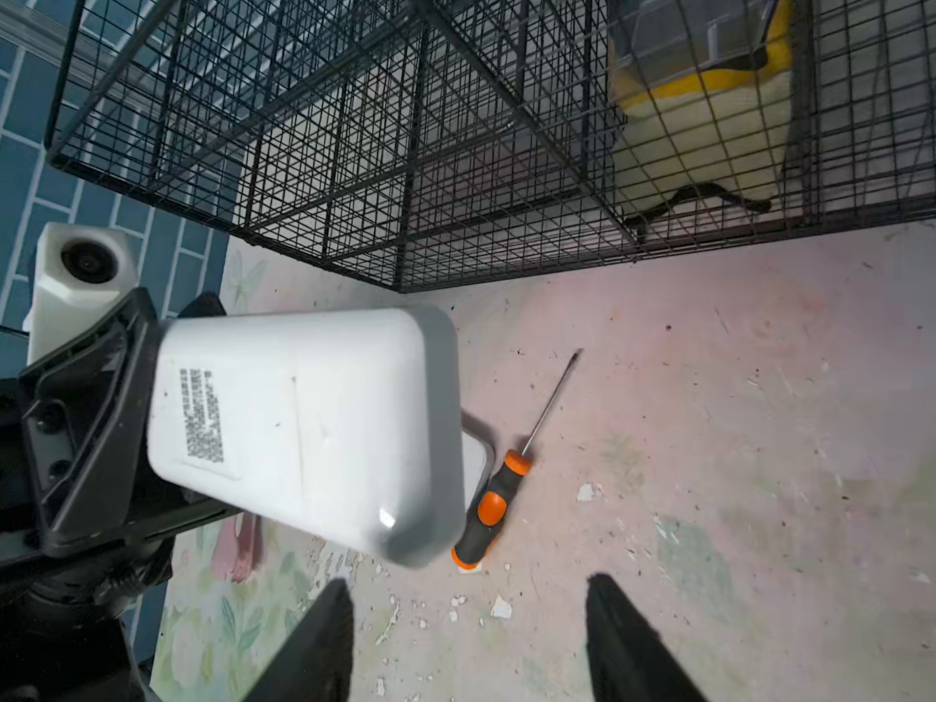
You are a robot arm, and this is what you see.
how much further does the gripper need to advance to be level with the screwdriver
A: 15 cm B: 6 cm C: 10 cm D: 4 cm
Answer: A
Which way should the end effector shift to line up with the screwdriver, left or right?
A: right B: left
Answer: A
